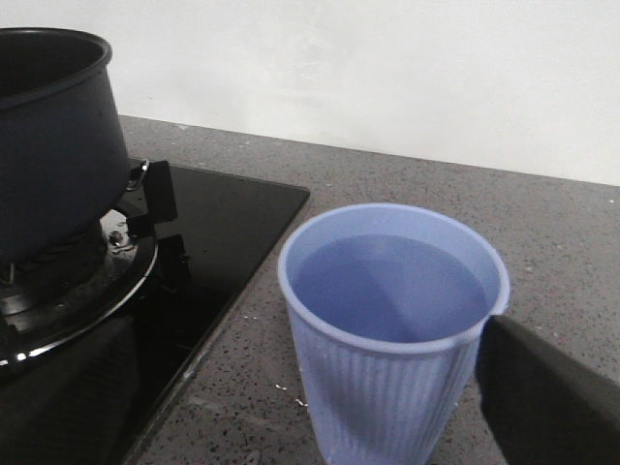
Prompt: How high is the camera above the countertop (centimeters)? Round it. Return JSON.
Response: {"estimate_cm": 22}

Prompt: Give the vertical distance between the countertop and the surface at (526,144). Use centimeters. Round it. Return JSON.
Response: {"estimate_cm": 3}

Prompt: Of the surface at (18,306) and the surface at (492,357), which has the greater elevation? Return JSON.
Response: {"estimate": "surface at (492,357)"}

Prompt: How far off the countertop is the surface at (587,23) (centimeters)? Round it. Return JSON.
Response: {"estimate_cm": 14}

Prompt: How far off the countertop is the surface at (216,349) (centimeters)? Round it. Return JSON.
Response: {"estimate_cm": 0}

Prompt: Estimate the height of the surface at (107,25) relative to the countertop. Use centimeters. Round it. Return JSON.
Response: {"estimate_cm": 10}

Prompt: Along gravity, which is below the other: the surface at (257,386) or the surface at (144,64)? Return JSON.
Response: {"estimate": "surface at (257,386)"}

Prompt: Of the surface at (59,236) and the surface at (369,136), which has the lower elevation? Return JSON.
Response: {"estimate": "surface at (369,136)"}

